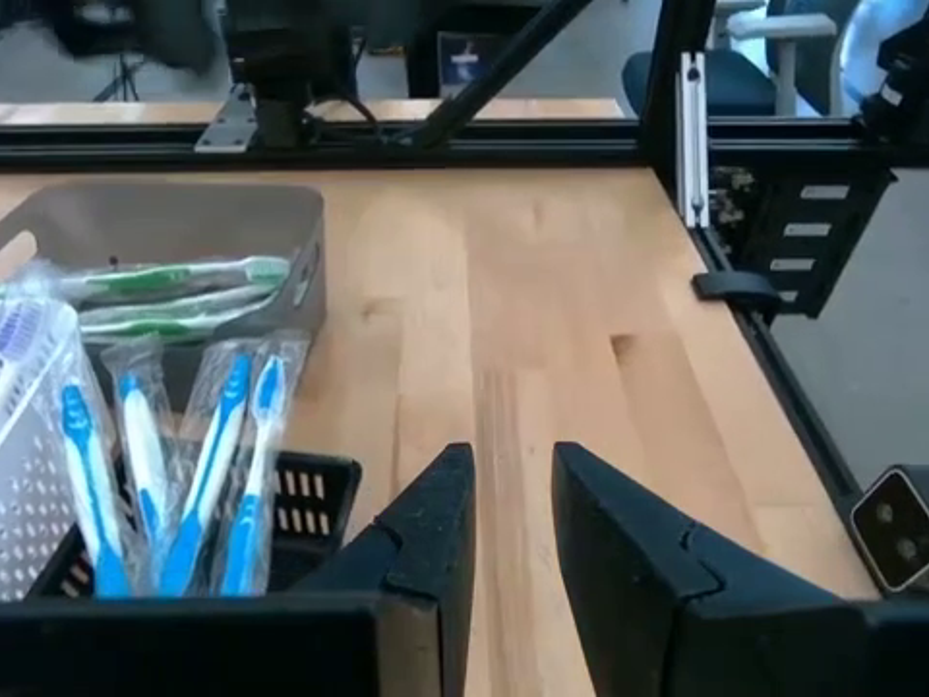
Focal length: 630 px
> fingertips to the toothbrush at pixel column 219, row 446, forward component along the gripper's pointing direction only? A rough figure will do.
The toothbrush at pixel column 219, row 446: 15 cm.
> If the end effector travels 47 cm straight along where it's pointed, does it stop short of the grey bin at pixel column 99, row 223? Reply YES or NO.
NO
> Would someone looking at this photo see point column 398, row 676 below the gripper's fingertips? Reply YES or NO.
YES.
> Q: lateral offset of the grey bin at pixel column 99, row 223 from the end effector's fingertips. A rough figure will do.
Maybe 26 cm left.
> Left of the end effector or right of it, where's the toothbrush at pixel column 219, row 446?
left
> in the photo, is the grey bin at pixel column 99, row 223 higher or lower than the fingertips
In the photo, the grey bin at pixel column 99, row 223 appears higher than the fingertips.
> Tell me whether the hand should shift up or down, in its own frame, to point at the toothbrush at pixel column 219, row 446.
It's down.
